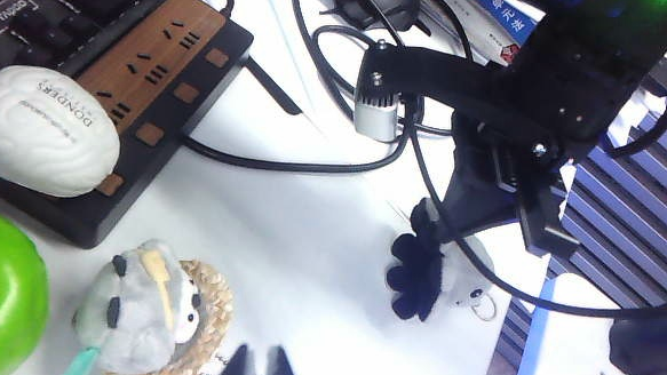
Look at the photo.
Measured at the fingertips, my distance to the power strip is 11 inches.
